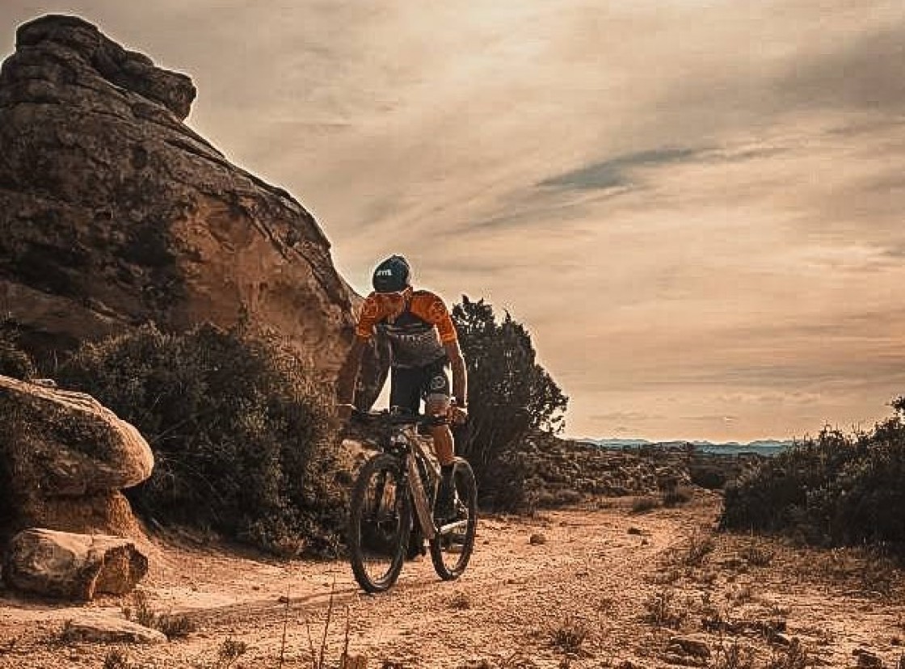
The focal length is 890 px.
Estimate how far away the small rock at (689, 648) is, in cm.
559.8
